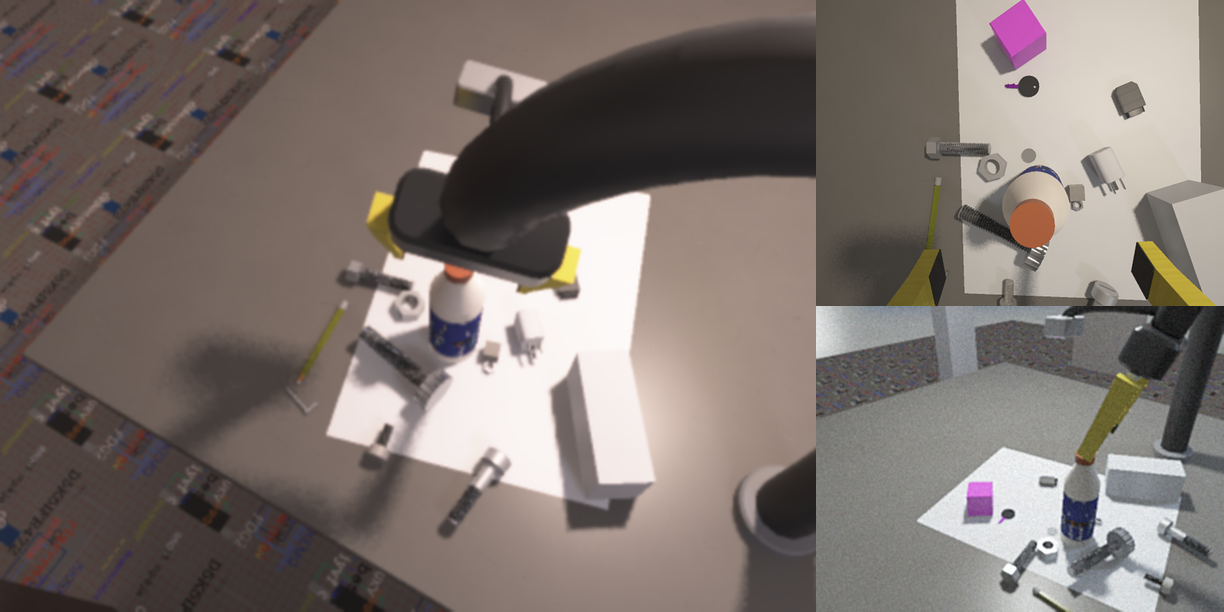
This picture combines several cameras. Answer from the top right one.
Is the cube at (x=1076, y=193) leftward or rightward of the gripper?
Right
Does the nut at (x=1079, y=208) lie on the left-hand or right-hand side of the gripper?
Right
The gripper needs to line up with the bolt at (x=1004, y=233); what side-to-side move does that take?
Left 2.6 centimeters
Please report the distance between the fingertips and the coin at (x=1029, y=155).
19.6 centimeters
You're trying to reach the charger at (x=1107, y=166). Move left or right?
Right
